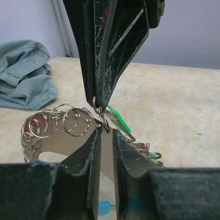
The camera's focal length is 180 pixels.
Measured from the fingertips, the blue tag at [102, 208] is 146 millimeters away.
